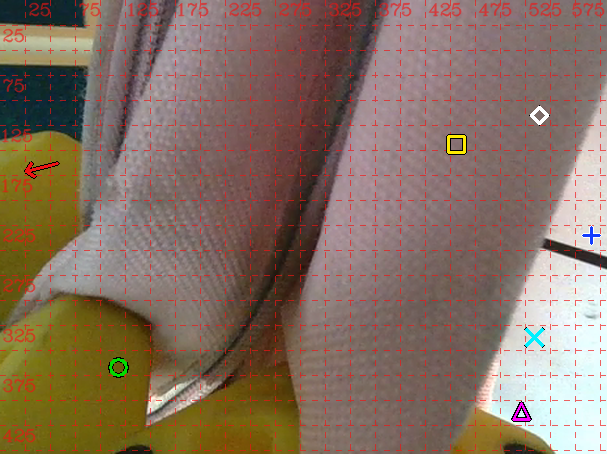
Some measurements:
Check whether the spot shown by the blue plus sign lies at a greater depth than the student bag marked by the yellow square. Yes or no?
yes

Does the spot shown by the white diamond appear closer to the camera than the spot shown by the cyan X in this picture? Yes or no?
yes

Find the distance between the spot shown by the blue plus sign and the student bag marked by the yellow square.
Looks like 0.136 metres.

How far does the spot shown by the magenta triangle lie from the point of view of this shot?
0.197 metres, roughly.

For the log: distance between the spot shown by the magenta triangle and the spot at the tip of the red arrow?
Approximately 0.186 metres.

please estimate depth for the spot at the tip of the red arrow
The spot at the tip of the red arrow sits about 0.123 metres away.

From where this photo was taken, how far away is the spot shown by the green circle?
It's roughly 0.077 metres from the lens.

